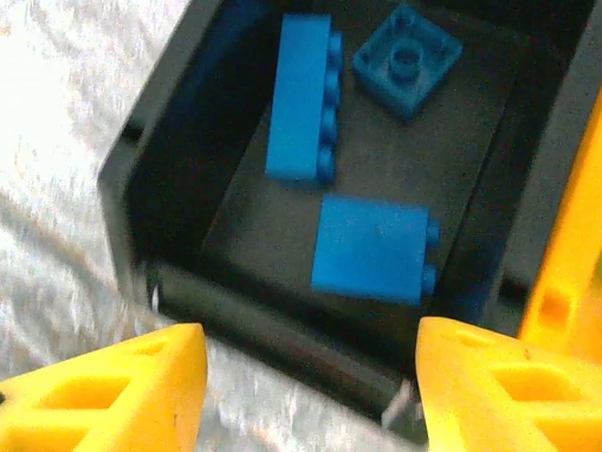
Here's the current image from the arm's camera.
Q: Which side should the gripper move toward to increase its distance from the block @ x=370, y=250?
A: left
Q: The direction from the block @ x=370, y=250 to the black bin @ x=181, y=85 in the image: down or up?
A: up
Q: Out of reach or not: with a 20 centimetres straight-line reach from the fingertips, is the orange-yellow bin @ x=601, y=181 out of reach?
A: no
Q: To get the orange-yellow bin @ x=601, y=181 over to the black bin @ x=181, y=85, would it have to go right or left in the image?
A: left
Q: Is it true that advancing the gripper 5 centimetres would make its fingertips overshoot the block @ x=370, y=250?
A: no
